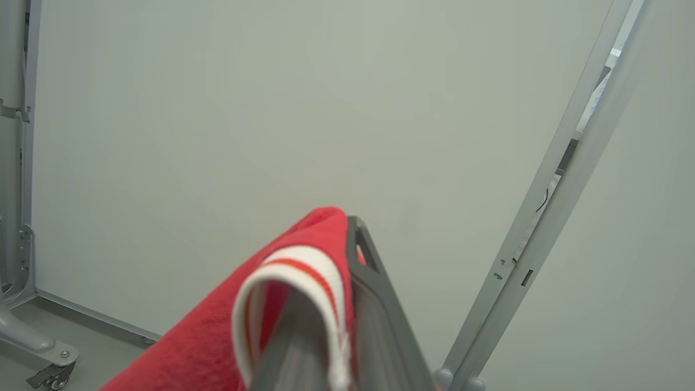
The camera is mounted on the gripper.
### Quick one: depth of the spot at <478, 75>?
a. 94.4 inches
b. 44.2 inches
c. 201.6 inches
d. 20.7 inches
d. 20.7 inches

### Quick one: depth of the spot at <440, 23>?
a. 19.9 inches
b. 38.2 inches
a. 19.9 inches

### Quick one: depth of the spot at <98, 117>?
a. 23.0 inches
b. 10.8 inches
a. 23.0 inches

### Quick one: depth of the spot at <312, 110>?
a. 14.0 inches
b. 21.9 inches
b. 21.9 inches

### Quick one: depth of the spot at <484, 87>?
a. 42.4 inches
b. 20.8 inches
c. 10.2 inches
b. 20.8 inches

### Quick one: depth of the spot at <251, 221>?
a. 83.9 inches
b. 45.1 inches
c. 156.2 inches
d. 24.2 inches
d. 24.2 inches

